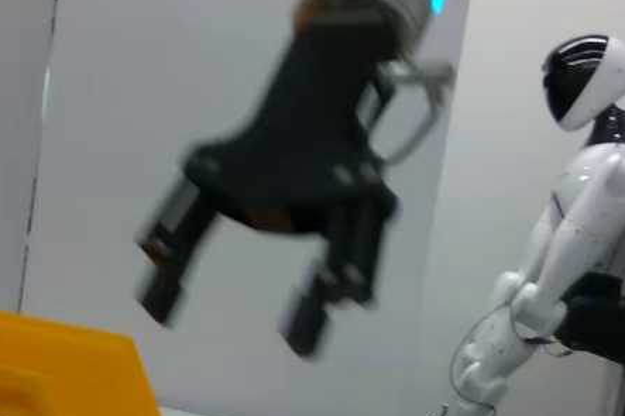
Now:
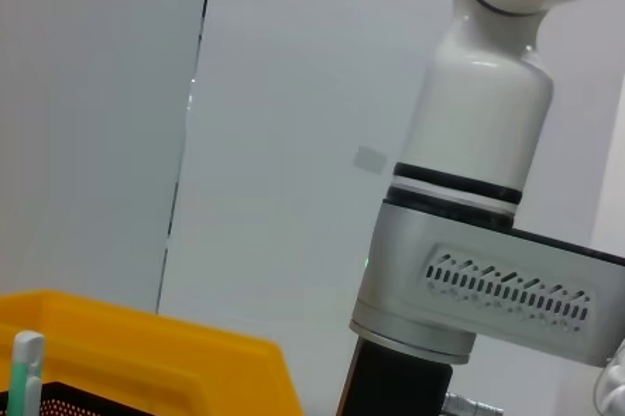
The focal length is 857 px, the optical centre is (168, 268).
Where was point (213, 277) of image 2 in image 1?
[75, 273]
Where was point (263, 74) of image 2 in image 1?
[118, 67]
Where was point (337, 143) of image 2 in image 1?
[194, 136]
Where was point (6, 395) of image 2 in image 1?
out of view
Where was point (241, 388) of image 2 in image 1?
[95, 384]
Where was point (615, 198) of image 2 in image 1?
[465, 187]
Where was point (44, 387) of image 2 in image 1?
out of view
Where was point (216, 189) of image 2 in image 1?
[75, 184]
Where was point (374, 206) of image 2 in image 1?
hidden
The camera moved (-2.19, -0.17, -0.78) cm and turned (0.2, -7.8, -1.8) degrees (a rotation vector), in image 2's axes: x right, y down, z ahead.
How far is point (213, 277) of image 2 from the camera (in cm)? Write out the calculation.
Match in image 1: (75, 273)
Lens distortion: small
Corrected for the turn = (75, 273) rotated by (-0.2, 7.8, 1.8) degrees = (192, 275)
Parallax in x = 192 - 213 = -21 px
Pixels from centre = 192 - 168 = 24 px
Depth = (focal length * move right - pixels from centre * move ahead) / parallax = (857 * (-2.19) - 24 * (-0.78)) / (-21) = (-1876.83 - (-18.72)) / (-21) = -1858.11 / (-21) = 88.5 cm
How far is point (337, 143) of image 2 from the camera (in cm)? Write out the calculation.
Match in image 1: (194, 136)
Lens distortion: small
Corrected for the turn = (194, 136) rotated by (-0.2, 7.8, 1.8) degrees = (316, 140)
Parallax in x = 316 - 337 = -21 px
Pixels from centre = 316 - 168 = 148 px
Depth = (focal length * move right - pixels from centre * move ahead) / parallax = (857 * (-2.19) - 148 * (-0.78)) / (-21) = (-1876.83 - (-115.44)) / (-21) = -1761.39 / (-21) = 83.9 cm
